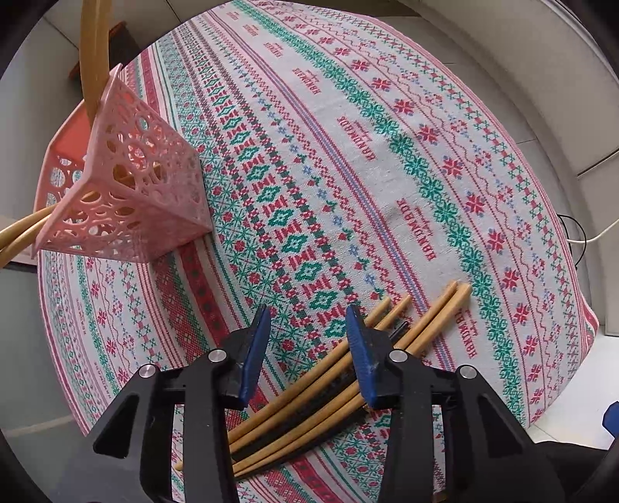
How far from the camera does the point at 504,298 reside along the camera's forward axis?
11.9 centimetres

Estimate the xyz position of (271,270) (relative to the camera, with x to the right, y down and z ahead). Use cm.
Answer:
(-2.2, 1.0, 13.8)

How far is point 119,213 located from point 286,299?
0.338ft

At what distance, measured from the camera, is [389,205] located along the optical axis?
0.443 ft

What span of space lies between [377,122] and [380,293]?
115 mm

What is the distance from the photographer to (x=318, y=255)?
0.14m

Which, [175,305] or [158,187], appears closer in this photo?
[158,187]

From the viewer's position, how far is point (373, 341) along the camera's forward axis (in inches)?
3.53

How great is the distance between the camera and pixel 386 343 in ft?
0.29

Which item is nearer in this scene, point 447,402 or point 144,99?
point 447,402

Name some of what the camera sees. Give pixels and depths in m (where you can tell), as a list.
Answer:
- tablecloth (387, 163): 0.138 m
- pink perforated basket (131, 186)
- loose chopsticks (309, 381): 0.120 m

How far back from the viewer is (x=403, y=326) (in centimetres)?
12.4

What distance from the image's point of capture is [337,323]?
12.9 cm

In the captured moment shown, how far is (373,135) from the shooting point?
14.2 centimetres

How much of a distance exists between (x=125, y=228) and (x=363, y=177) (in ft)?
0.46

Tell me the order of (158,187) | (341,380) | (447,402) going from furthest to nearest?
(341,380) → (158,187) → (447,402)

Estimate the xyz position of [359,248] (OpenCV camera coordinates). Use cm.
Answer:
(2.8, -0.3, 13.4)

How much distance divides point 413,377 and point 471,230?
109 millimetres
